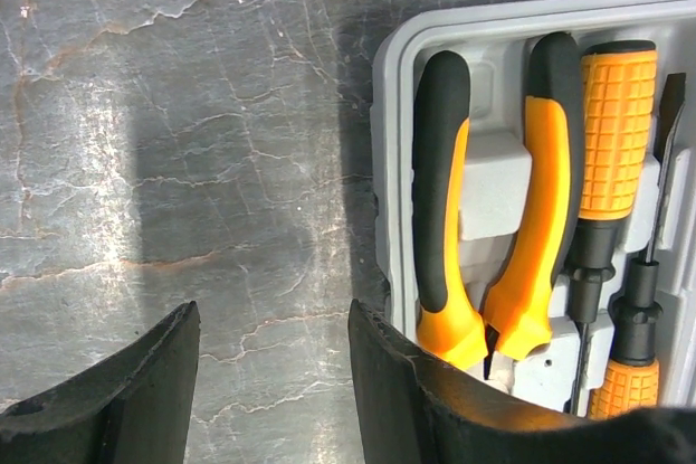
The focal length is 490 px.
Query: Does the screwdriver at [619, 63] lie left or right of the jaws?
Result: Right
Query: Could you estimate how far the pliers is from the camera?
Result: 6.5 in
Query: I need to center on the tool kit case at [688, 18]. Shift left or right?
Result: Right
